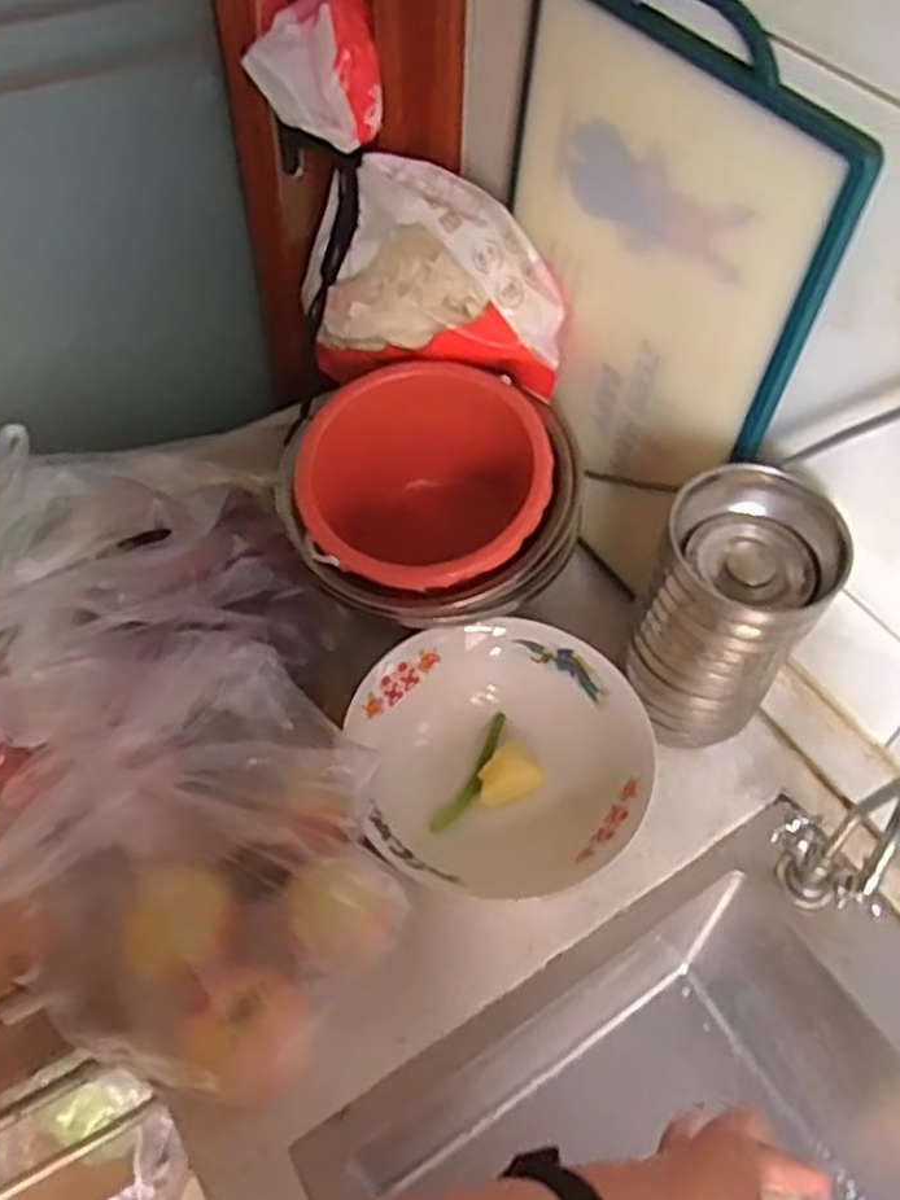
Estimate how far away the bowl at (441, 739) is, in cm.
71.7
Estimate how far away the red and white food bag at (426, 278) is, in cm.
75.1
